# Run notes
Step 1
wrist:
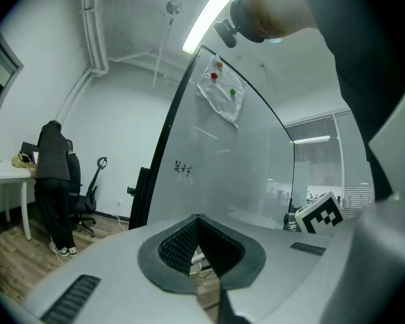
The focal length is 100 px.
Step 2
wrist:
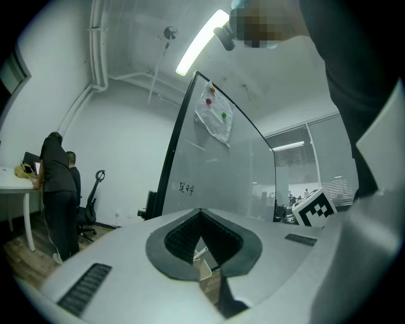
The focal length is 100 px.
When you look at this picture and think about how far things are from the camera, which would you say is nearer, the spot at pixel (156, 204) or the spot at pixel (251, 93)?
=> The spot at pixel (156, 204).
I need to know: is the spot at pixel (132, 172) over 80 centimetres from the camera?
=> Yep.
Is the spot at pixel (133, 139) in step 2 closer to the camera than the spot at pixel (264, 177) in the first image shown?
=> Nope.
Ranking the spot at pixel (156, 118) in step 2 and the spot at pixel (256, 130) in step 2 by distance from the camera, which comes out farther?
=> The spot at pixel (156, 118) in step 2.
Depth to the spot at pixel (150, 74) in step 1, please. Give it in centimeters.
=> 193.5 centimetres.
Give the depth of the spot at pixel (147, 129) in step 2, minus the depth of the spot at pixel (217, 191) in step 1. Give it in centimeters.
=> 166.4 centimetres.
